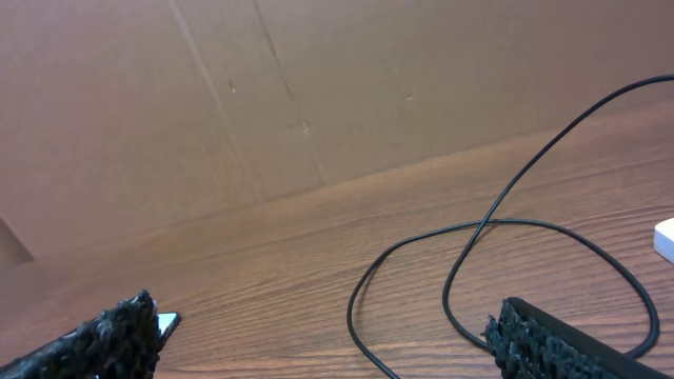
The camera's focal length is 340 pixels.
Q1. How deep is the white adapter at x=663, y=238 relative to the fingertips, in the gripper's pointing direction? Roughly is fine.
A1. Approximately 17 cm.

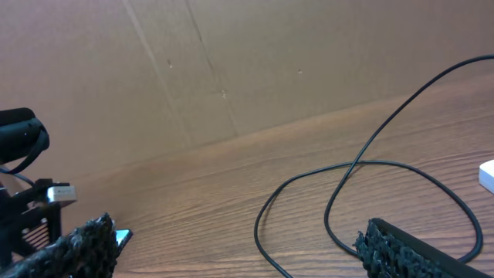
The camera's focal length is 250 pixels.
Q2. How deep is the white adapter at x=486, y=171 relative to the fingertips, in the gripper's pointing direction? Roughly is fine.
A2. Approximately 17 cm.

